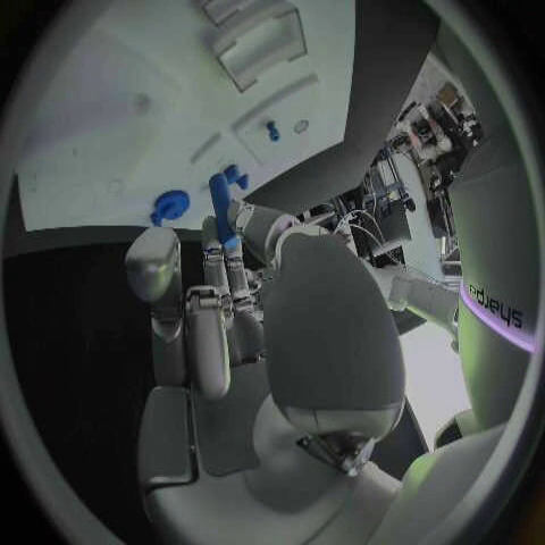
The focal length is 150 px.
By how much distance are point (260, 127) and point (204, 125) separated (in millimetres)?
69

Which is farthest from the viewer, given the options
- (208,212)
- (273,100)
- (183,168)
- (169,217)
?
(208,212)

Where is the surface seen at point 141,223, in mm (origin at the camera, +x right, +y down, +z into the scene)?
(-232, -72, 216)

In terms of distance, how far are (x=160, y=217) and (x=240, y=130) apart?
17.5 cm

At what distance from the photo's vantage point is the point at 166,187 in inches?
7.23

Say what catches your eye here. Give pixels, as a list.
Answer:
- blue peg (221, 210)

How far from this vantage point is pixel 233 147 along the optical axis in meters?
0.18

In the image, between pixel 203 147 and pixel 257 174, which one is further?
pixel 257 174

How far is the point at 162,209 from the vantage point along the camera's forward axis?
0.21 metres

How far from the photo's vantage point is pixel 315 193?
48.5cm

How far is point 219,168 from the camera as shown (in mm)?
202

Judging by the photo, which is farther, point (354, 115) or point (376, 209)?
point (376, 209)

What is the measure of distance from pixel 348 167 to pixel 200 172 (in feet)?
1.29

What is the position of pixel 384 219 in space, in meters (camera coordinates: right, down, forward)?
(1.128, -0.409, 1.200)

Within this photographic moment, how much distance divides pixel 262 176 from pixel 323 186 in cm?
26.7

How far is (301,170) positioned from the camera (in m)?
0.31

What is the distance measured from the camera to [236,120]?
0.465 feet

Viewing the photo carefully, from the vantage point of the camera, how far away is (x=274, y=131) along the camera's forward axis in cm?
15.5
